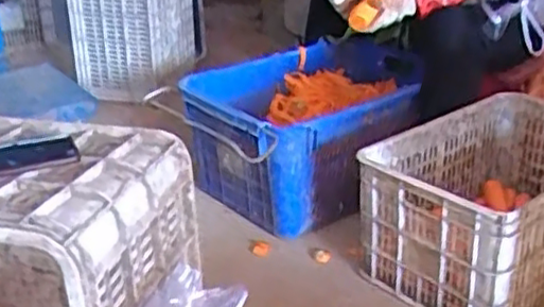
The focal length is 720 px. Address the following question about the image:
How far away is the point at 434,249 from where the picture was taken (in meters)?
1.280

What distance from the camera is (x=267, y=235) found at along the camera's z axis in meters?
1.599

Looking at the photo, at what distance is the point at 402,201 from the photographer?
130.6 cm

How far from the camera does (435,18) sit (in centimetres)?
155.3

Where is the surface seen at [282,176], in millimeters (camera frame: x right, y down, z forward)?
(22, 48, 1490)

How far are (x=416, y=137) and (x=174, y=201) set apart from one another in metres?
0.682

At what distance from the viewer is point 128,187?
0.777 meters

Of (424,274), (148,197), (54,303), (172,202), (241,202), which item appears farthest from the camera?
(241,202)

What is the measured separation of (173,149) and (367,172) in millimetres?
604

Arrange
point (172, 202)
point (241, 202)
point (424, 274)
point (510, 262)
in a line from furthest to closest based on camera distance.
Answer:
point (241, 202) → point (424, 274) → point (510, 262) → point (172, 202)

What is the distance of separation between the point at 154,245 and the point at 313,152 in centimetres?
71.9

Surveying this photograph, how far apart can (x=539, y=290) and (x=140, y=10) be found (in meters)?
1.511

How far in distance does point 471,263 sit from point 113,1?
147.8cm

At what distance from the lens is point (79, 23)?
230.9 cm

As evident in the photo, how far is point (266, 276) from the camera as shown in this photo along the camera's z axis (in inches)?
60.95

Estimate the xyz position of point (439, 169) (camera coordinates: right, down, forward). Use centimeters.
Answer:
(35.9, 3.4, 154.6)

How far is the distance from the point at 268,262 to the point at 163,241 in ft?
2.457

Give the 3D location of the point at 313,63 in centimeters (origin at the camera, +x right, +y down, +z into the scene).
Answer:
(12.1, -26.2, 211.4)

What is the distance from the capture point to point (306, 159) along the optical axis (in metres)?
1.508

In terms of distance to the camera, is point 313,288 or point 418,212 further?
point 313,288

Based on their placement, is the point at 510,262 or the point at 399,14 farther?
the point at 399,14

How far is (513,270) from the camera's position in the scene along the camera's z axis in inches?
47.56
